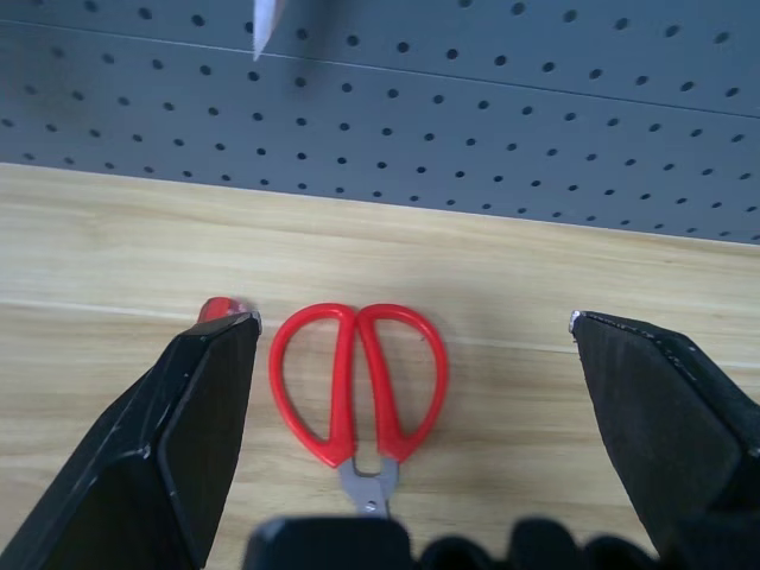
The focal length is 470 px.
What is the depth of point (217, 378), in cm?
7.9
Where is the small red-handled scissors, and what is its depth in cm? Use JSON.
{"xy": [371, 492], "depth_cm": 19.8}
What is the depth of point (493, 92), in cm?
24.0
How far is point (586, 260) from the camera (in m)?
0.296
